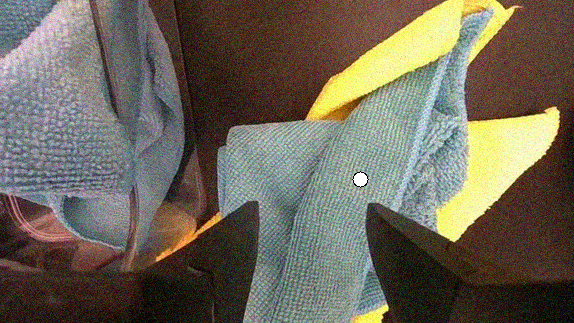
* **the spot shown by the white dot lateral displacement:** Right by 2cm.
